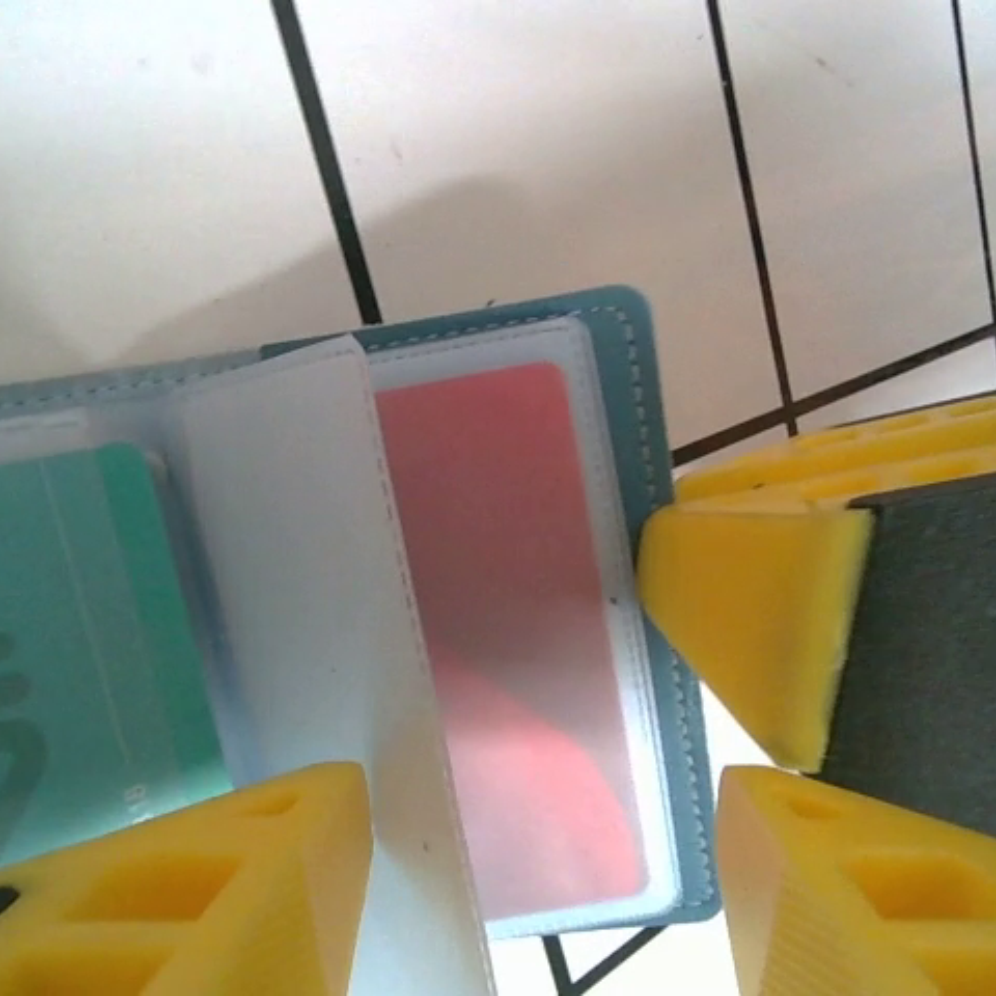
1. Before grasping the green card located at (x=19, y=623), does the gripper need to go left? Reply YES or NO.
YES
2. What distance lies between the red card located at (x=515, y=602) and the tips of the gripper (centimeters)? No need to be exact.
4 cm
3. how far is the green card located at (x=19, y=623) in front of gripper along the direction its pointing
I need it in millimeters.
15 mm
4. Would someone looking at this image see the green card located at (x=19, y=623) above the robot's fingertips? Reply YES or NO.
YES
